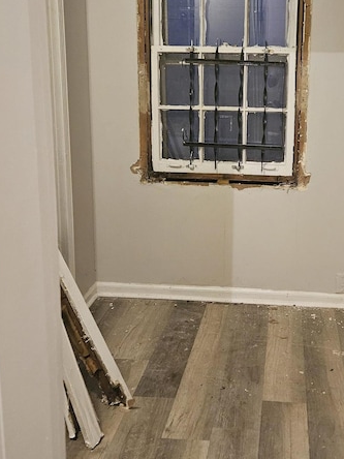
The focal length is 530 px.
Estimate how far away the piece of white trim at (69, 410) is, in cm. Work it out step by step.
Opposite edges: (64, 386), (75, 439)
Physical size ~ 21.5 cm
Size in the image = sqrt((75 - 64)**2 + (439 - 386)**2) = 54 px
Depth = focal length * physical size / size in the image = 530 * 21.5 / 54 = 211.0 cm
